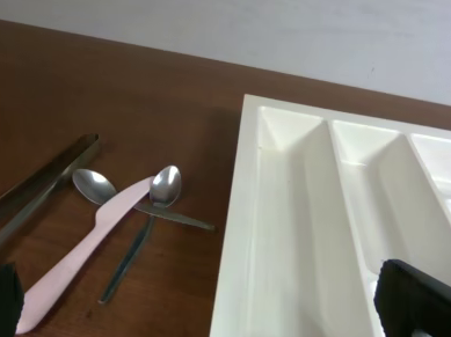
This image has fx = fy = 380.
(1) Counting the spoon at (166, 187) and the pink knife at (42, 294), how many lie further left in the image than the pink knife at (42, 294): none or one?
Solution: None.
(2) For someone standing behind the camera and facing the same way, is the pink knife at (42, 294) to their left or right of the spoon at (166, 187)?
Solution: Left.
